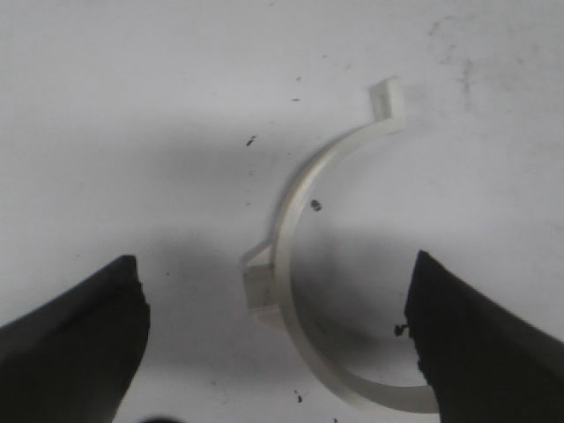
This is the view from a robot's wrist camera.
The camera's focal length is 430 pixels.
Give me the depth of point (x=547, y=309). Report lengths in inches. 7.6
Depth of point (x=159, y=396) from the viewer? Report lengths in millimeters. 176
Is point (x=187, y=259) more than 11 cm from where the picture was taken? Yes.
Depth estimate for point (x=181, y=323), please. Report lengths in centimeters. 17.7
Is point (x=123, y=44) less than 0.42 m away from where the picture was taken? Yes.
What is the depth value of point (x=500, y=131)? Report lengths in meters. 0.191
